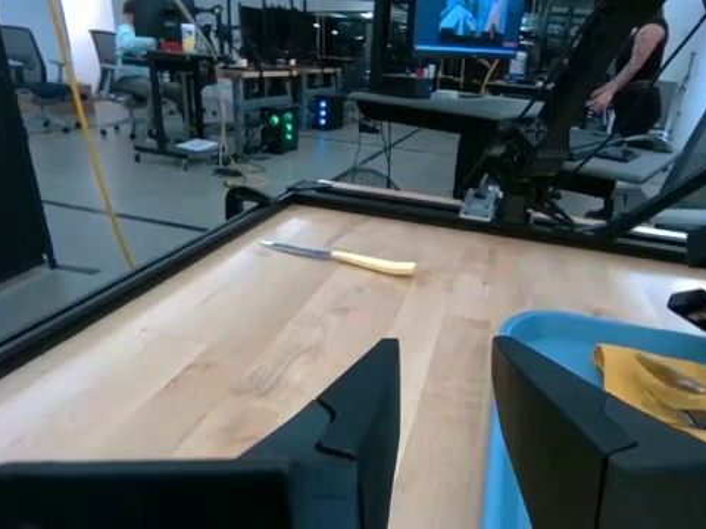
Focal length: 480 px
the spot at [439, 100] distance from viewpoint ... 53.8 inches
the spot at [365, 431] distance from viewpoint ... 2.6 inches
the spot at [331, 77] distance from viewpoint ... 180.9 inches
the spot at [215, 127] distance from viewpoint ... 174.8 inches
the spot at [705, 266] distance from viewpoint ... 14.7 inches
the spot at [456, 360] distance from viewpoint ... 16.6 inches
